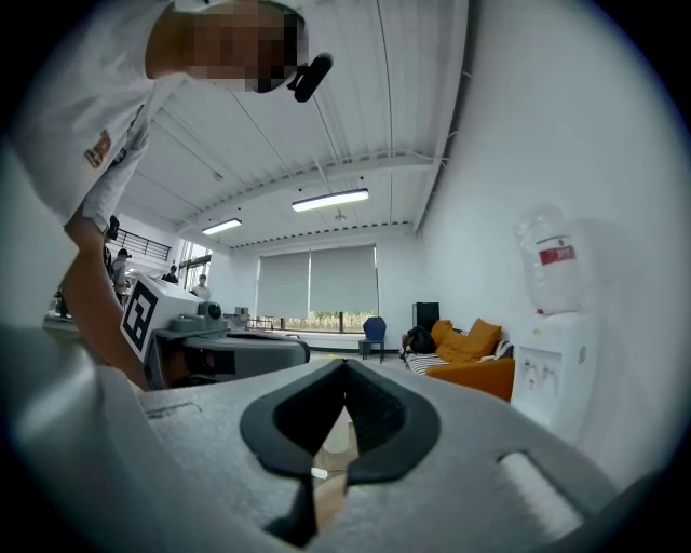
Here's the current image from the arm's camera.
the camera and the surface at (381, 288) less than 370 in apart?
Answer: Yep
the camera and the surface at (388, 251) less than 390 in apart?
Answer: Yep
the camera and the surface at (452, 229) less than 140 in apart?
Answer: Yep
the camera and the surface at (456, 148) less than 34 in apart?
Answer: Nope
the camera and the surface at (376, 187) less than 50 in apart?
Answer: Nope
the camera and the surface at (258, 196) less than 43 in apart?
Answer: Nope
